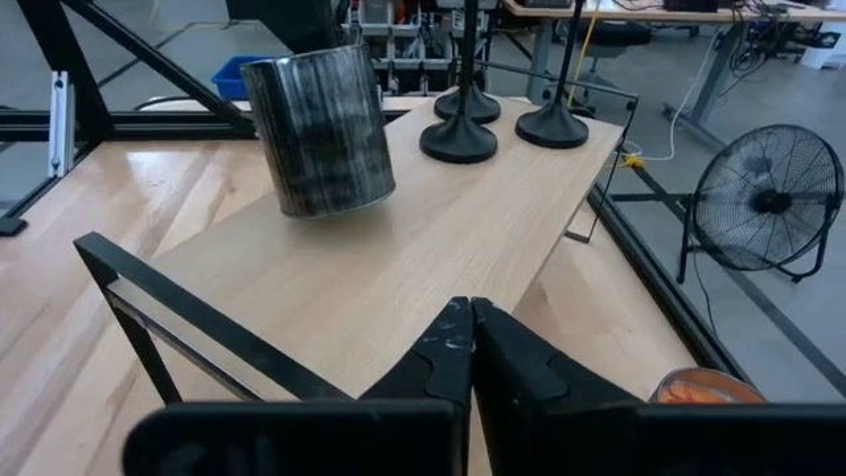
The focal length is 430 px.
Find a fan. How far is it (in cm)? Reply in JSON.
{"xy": [762, 205], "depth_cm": 156.3}
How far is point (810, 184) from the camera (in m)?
1.524
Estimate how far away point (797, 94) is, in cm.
352.3
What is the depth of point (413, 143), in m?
0.409
